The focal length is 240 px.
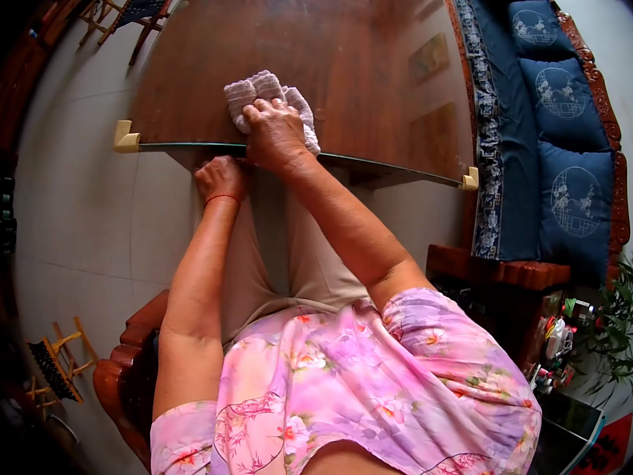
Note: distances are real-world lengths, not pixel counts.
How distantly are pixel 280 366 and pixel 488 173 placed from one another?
0.907 m

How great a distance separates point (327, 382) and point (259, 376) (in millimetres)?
80

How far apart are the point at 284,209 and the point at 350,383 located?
344mm

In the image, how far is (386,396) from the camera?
18.6 cm

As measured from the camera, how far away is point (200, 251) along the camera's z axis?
0.933 feet

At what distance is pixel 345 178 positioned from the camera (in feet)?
3.121

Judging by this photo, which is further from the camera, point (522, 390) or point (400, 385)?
point (400, 385)

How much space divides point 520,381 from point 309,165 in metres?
0.340

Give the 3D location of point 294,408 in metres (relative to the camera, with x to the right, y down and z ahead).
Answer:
(-0.023, 0.162, 0.188)

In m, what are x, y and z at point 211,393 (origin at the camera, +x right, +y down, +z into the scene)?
(-0.105, 0.152, 0.185)

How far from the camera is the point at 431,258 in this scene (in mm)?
1055

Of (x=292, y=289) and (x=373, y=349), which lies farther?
(x=292, y=289)

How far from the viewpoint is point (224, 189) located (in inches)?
14.13

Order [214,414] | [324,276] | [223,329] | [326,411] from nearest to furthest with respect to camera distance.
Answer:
[214,414]
[326,411]
[223,329]
[324,276]

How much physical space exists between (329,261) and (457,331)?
276 millimetres

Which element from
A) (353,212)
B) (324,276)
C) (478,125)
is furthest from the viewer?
(478,125)

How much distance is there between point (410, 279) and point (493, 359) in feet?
0.475

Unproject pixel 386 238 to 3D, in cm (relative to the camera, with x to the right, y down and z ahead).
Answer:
(9.0, 0.1, 30.4)

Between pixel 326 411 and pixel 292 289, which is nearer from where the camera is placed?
pixel 326 411

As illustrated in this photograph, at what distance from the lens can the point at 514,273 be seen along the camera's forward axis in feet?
2.052

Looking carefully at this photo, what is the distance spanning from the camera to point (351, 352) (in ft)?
0.794

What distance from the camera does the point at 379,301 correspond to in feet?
0.984

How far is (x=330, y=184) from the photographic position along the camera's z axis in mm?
310
